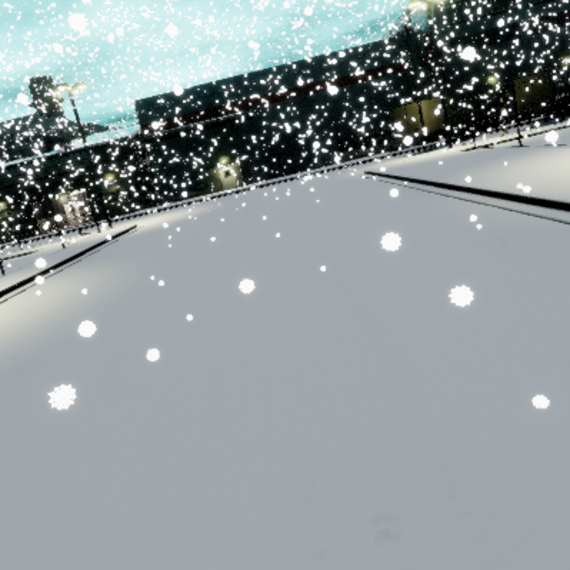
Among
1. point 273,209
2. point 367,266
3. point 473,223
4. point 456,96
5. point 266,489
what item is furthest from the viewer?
point 456,96

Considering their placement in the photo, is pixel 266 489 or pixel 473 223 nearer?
pixel 266 489

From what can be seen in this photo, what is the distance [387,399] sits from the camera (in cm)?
448

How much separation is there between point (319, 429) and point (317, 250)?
7.35 m

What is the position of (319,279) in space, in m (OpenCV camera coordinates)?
(0.65, -0.15, 8.87)

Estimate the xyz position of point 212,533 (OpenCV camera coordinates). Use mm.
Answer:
(-519, 1731, 3401)

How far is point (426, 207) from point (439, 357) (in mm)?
9306

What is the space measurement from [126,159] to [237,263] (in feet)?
130

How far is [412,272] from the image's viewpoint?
7991mm

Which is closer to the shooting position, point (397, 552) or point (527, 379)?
point (397, 552)

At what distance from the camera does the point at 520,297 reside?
5968 millimetres

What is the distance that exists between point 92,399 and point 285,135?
44.3m

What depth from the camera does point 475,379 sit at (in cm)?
446

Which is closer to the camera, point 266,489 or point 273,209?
point 266,489

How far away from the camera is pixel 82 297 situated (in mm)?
12395

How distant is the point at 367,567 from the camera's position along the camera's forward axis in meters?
2.88

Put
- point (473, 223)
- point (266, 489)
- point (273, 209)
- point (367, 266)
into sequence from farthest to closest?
point (273, 209)
point (473, 223)
point (367, 266)
point (266, 489)

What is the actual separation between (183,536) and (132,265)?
528 inches

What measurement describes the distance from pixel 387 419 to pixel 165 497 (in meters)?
1.99

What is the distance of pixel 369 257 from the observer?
31.2 feet

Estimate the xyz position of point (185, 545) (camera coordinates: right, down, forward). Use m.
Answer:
(-0.70, 1.79, 3.37)

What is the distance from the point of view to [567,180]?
11123mm

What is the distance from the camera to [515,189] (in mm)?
11446
